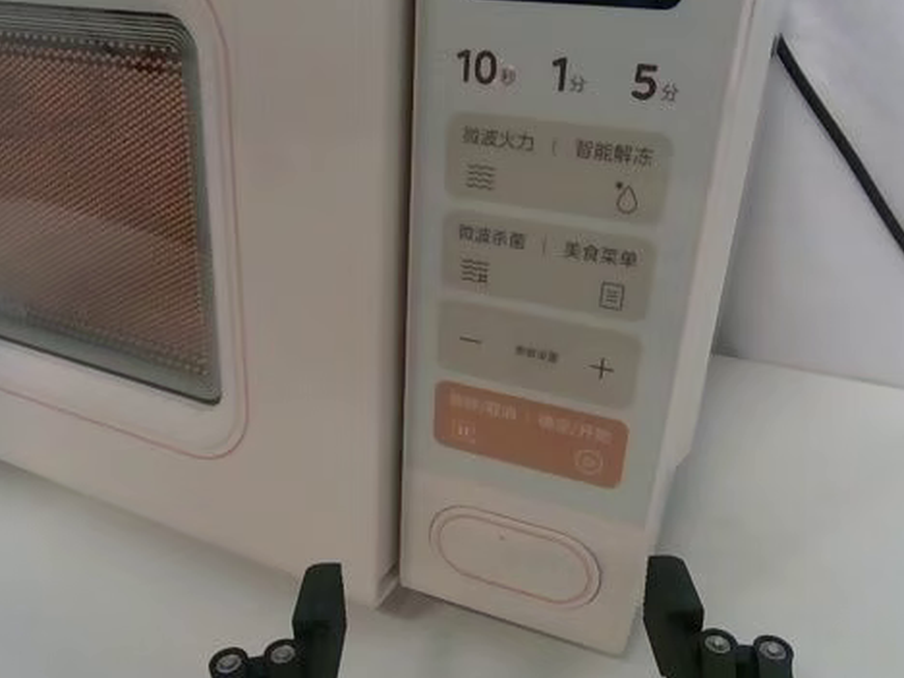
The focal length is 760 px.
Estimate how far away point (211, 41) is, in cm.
22.0
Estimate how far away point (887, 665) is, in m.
0.267
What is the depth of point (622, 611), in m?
0.238
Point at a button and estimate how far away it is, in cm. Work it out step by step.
Position in the image: (505, 553)
Opposite edges: (432, 530), (600, 583)
Size in pixels = sqrt((600 - 432)**2 + (583 - 530)**2) = 176 px
Actual size ~ 5.7 cm
Depth = focal length * actual size / size in pixels = 760 * 5.7 / 176 = 24.6 cm
